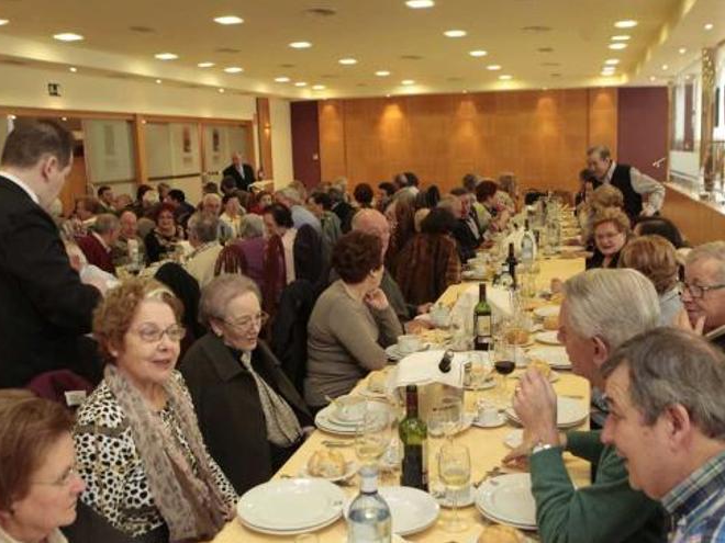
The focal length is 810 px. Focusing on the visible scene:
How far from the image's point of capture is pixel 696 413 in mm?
1360

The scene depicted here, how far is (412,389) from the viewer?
7.37 feet

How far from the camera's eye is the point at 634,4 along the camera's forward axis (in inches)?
340

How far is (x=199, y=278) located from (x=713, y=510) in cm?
495

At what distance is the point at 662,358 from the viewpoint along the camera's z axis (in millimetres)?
1423

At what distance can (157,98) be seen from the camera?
14.9 meters

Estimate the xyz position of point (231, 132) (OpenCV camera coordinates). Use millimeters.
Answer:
(-3001, -3192, 18533)

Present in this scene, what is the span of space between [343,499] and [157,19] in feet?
24.6

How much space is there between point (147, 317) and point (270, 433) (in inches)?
38.2

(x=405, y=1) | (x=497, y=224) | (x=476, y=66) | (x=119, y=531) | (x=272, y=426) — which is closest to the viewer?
(x=119, y=531)

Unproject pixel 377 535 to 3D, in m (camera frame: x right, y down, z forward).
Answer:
(0.03, 0.59, 1.80)

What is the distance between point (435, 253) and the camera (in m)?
5.92

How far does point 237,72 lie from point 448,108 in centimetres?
776

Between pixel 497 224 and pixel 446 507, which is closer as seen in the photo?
pixel 446 507

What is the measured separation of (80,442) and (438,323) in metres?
2.42

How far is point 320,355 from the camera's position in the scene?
3.88 m

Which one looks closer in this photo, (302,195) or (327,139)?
(302,195)

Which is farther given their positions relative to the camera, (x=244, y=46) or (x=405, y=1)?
(x=244, y=46)

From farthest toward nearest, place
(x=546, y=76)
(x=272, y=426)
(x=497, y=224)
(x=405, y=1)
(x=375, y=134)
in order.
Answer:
1. (x=375, y=134)
2. (x=546, y=76)
3. (x=497, y=224)
4. (x=405, y=1)
5. (x=272, y=426)

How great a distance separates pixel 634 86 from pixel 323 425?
729 inches

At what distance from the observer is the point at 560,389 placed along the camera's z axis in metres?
3.13

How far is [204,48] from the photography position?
438 inches

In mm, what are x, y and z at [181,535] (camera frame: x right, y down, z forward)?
(-534, 783, 2399)
